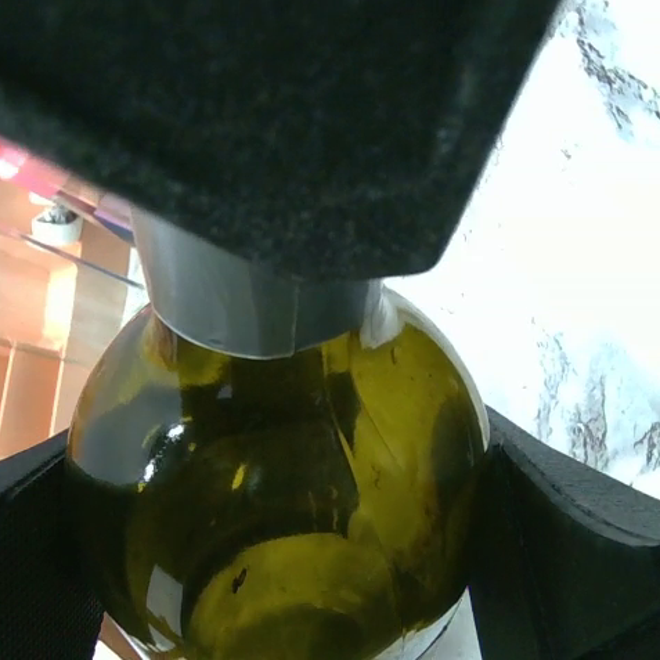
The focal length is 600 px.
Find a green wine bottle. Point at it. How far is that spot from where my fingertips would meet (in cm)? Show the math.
Where the fingertips would meet: pixel (293, 411), depth ≈ 14.9 cm
Green wine bottle: pixel (274, 473), depth ≈ 7.9 cm
Forward = object depth − fingertip depth = 7.9 − 14.9 = -7.0 cm
Right of the fingertips ≈ 0.1 cm
Down from the fingertips ≈ 0.0 cm
Straight-line distance = √(forward² + right² + down²) = √((-7.0)² + 0.1² + 0.0²) = 7.0 cm
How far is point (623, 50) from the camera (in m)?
0.28
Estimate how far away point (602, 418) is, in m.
0.25
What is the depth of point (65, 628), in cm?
9.8
